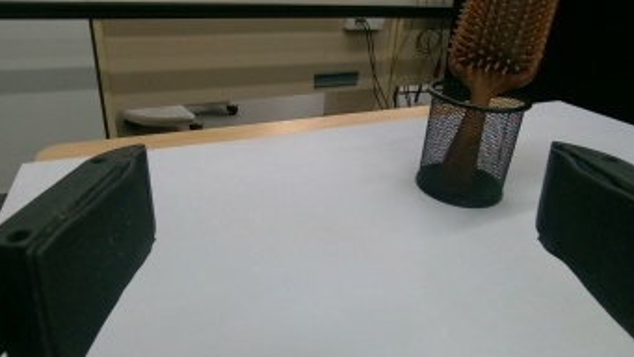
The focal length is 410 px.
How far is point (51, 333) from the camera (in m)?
0.055
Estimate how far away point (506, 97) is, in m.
0.390
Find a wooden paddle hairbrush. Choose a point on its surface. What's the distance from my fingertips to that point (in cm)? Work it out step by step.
Where the fingertips would meet: at (336, 160), depth ≈ 11.4 cm
Wooden paddle hairbrush: at (504, 21), depth ≈ 37.5 cm
Ahead = object depth − fingertip depth = 37.5 − 11.4 = 26.1 cm
Right of the fingertips ≈ 17.9 cm
Down from the fingertips ≈ -11.3 cm
Distance = √(ahead² + right² + down²) = √(26.1² + 17.9² + (-11.3)²) = 33.6 cm
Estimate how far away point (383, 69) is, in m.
1.795
